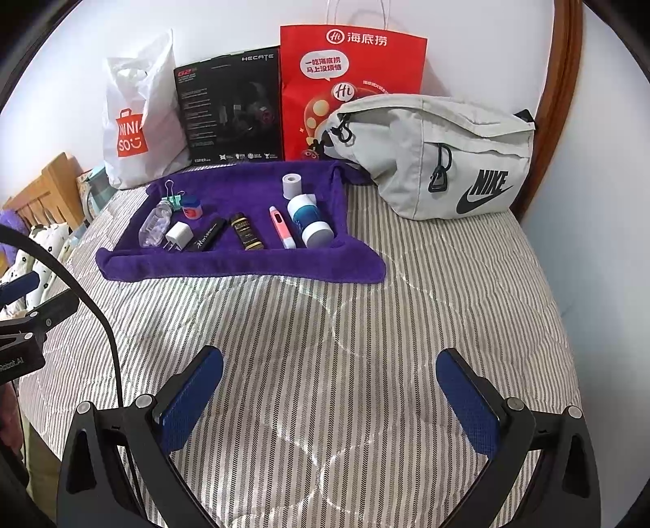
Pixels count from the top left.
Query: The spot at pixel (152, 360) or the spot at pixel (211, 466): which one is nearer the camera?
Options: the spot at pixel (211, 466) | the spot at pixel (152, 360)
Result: the spot at pixel (211, 466)
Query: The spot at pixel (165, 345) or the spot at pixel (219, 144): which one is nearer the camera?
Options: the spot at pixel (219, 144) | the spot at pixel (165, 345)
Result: the spot at pixel (165, 345)
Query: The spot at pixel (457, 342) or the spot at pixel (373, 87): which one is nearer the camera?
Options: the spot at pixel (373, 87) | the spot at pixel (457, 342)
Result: the spot at pixel (457, 342)
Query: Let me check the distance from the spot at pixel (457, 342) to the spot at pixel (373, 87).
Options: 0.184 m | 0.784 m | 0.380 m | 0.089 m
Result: 0.380 m
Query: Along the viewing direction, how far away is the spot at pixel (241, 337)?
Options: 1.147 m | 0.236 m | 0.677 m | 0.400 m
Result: 0.236 m
